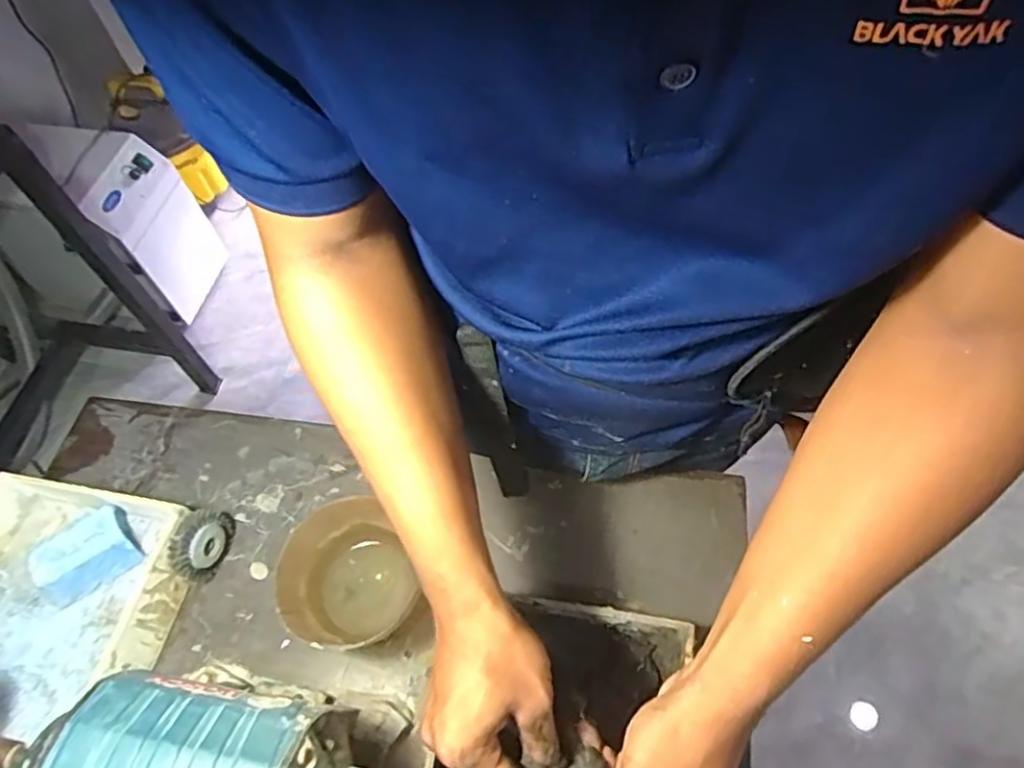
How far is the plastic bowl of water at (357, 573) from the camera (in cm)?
57.1
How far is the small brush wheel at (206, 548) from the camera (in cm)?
60.9
